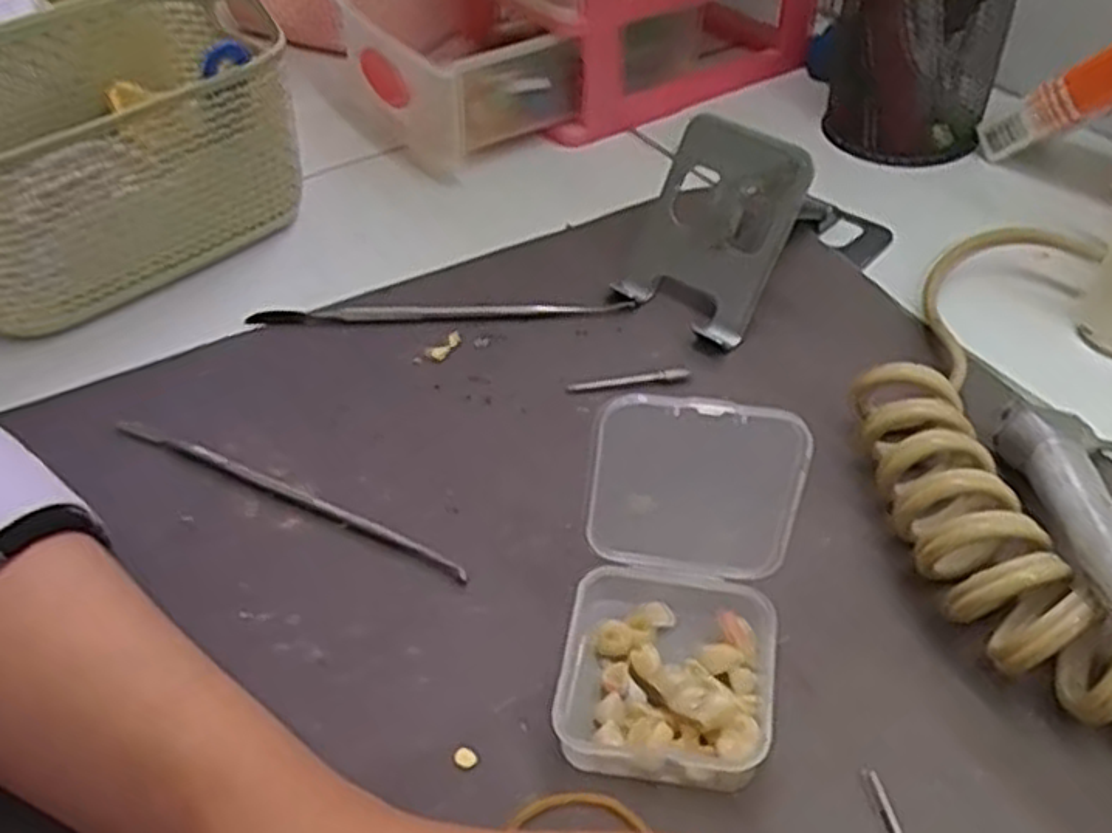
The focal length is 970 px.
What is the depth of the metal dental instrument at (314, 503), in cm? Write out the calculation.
Edge pixels: (121, 422), (467, 575)
Actual size parallel to the image plane ≈ 12.8 cm
Size in the image = √((467 − 121)² + (575 − 422)²) = 378 px
Distance from the camera = focal length × actual size / size in the image = 970 × 12.8 / 378 = 32.8 cm
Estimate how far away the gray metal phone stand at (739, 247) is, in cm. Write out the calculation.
Edge pixels: (796, 144), (697, 335)
Actual size parallel to the image plane ≈ 8.9 cm
Size in the image = √((796 − 697)² + (335 − 144)²) = 215 px
Distance from the camera = focal length × actual size / size in the image = 970 × 8.9 / 215 = 40.2 cm
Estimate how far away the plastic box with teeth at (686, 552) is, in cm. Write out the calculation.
Edge pixels: (711, 397), (654, 782)
Actual size parallel to the image plane ≈ 10.2 cm
Size in the image = √((711 − 654)² + (782 − 397)²) = 389 px
Distance from the camera = focal length × actual size / size in the image = 970 × 10.2 / 389 = 25.4 cm
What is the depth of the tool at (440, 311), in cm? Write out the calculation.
Edge pixels: (248, 316), (623, 311)
Actual size parallel to the image plane ≈ 15.2 cm
Size in the image = √((623 − 248)² + (316 − 311)²) = 375 px
Distance from the camera = focal length × actual size / size in the image = 970 × 15.2 / 375 = 39.3 cm
